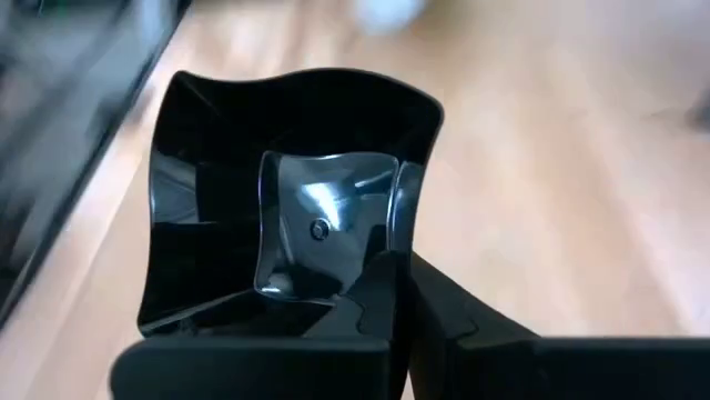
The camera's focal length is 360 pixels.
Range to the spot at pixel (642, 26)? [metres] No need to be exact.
0.34
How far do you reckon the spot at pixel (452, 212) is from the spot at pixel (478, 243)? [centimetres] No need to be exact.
3
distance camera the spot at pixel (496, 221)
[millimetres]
239
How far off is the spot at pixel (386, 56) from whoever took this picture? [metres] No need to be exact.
0.37
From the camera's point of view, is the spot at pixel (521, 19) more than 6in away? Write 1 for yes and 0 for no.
1
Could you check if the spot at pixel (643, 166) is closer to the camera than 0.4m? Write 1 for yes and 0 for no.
1
